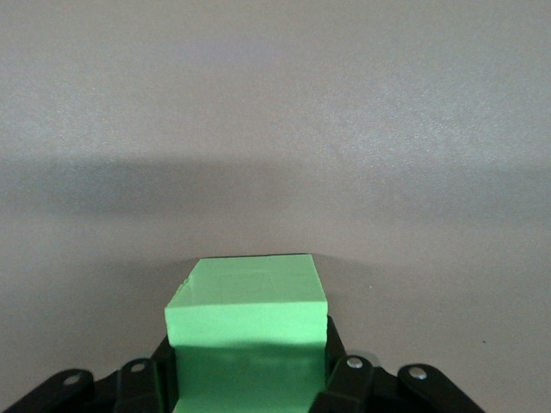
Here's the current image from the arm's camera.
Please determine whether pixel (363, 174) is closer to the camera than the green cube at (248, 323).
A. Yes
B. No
B
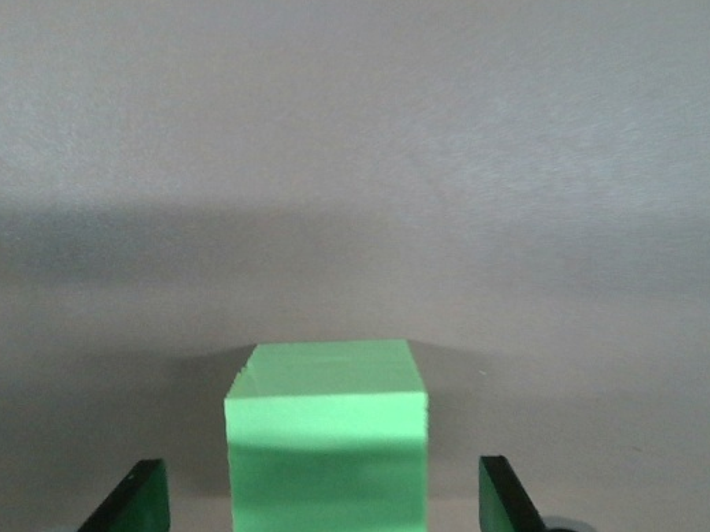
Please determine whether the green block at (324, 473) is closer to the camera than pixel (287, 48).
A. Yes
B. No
A
